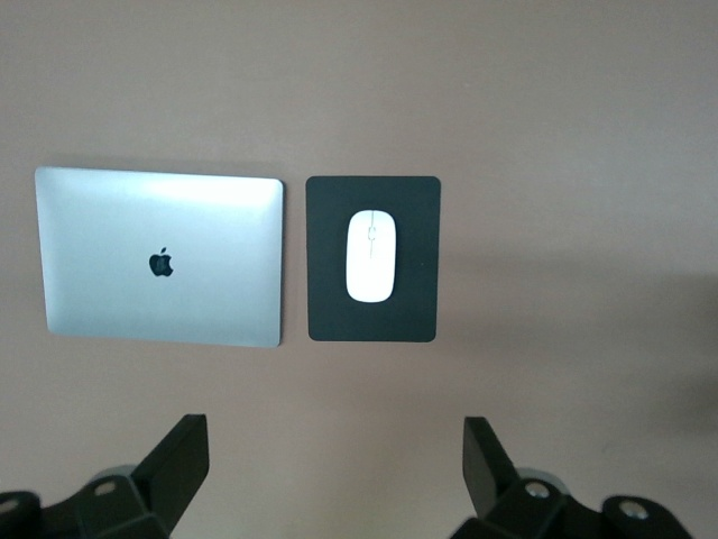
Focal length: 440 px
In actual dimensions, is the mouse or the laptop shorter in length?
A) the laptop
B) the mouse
B)
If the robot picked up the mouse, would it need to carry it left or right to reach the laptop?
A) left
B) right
A)
